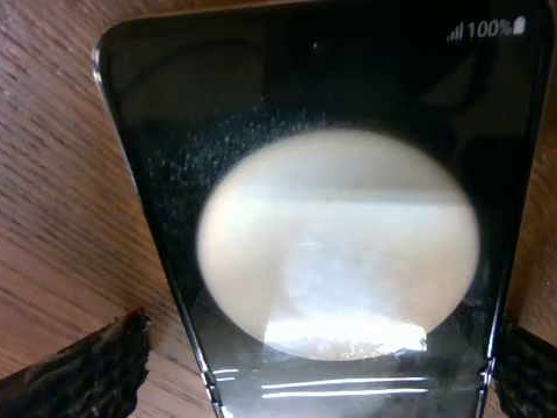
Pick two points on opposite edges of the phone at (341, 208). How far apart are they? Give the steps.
Real size: about 7.5 cm
Endpoints: (144, 208), (521, 208)
Size in the image = 521 - 144 = 377 px
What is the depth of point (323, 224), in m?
0.073
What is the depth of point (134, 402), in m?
0.100
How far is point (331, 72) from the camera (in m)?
0.063
